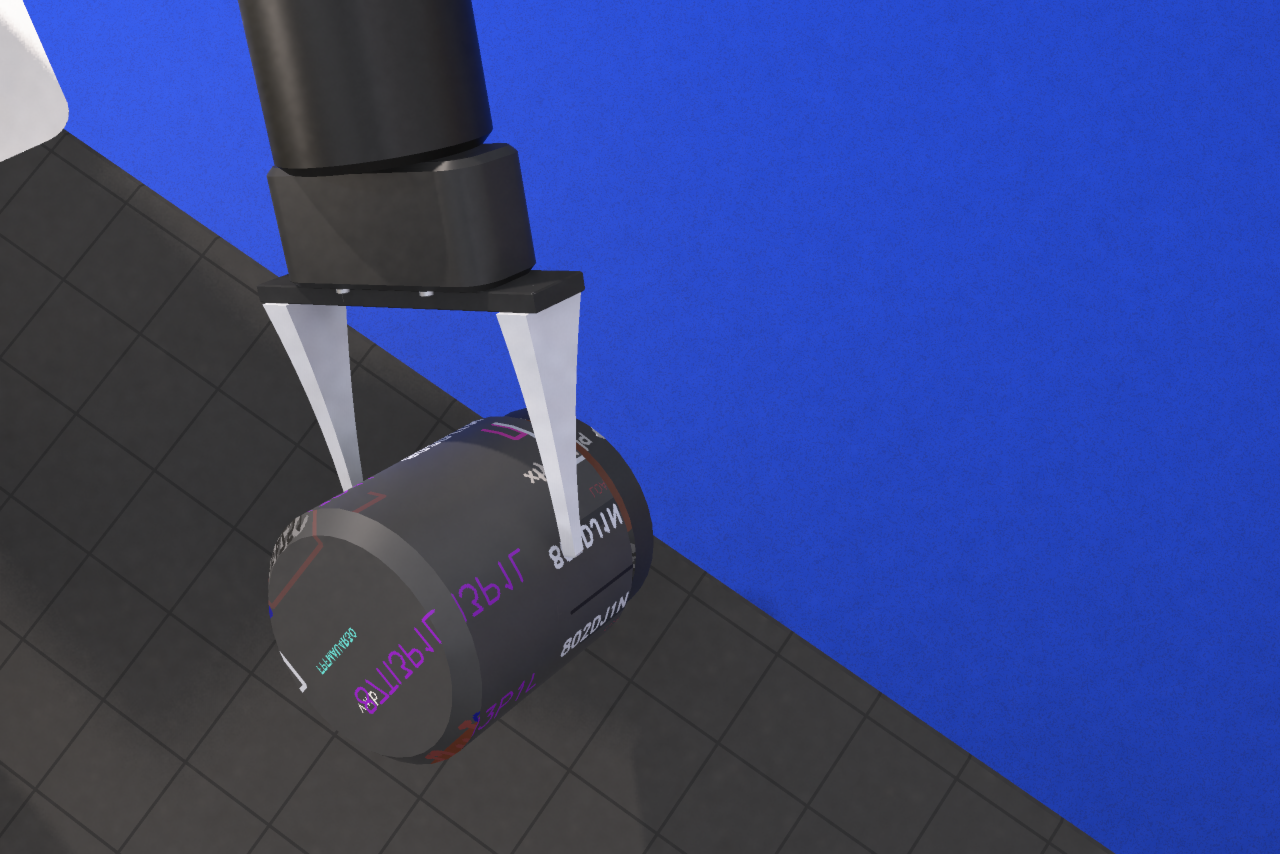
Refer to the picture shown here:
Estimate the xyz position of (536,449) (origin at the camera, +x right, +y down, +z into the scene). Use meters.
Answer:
(-0.033, 0.007, 0.451)

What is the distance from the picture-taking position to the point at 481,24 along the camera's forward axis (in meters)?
1.45

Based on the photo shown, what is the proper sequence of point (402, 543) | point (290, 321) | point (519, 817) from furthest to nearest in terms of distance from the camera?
point (519, 817) → point (290, 321) → point (402, 543)

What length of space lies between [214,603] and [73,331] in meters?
0.13

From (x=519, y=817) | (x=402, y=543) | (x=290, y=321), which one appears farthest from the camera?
(x=519, y=817)

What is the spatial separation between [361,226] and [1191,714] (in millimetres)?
1106

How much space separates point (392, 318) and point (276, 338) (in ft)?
2.61

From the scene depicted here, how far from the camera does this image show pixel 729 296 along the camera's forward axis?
1.38 metres

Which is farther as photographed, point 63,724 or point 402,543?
point 63,724

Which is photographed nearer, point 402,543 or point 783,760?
point 402,543

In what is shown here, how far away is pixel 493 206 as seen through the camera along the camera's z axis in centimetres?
39.2

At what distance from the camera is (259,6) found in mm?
378

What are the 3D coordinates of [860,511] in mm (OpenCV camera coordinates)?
(208, 80, 1335)

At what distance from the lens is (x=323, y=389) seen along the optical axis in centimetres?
45.9

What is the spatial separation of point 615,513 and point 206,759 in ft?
0.71

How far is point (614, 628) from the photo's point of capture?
566 mm

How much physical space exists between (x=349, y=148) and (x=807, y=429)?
3.288 feet

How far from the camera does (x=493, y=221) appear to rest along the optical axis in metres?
0.39

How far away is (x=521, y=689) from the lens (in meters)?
0.43

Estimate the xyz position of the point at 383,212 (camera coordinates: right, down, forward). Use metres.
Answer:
(-0.073, -0.061, 0.403)

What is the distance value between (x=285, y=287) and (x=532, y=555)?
11.5 centimetres

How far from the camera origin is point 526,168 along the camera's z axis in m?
1.41

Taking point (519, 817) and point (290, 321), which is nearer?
point (290, 321)
